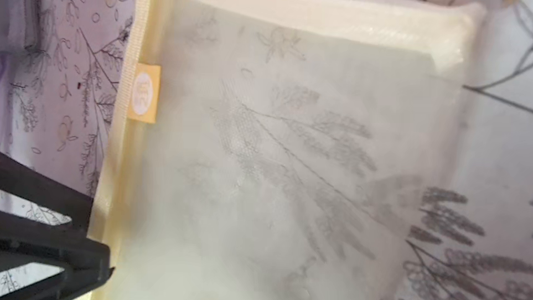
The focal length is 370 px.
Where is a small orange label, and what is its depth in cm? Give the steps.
Pixel: (145, 94)
Opposite edges: (140, 121), (151, 65)
Span in the image = √((151 − 140)² + (121 − 65)²) = 57 px
Physical span ≈ 2.2 cm
Depth = focal length × physical span ÷ span in the image = 370 × 2.2 ÷ 57 = 14.3 cm
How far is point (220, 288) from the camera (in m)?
0.129
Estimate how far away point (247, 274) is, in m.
0.122
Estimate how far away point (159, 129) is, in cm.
14.9
